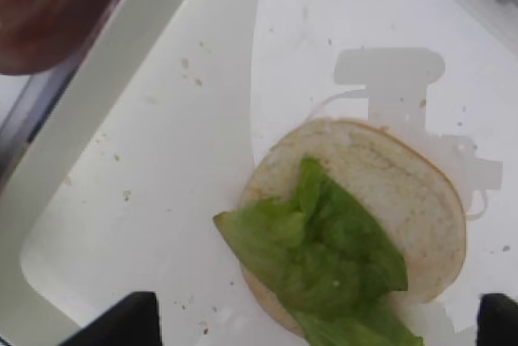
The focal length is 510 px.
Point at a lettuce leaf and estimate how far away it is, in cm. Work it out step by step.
Position in the image: (315, 248)
Edges: (290, 313), (385, 235)
Size in pixels = sqrt((385 - 290)^2 + (313 - 235)^2) = 123 px
True size ≈ 4.7 cm
Distance from the camera = focal length * true size / size in pixels = 510 * 4.7 / 123 = 19.5 cm
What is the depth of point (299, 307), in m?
0.192
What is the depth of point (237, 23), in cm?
19.9
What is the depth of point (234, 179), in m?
0.214
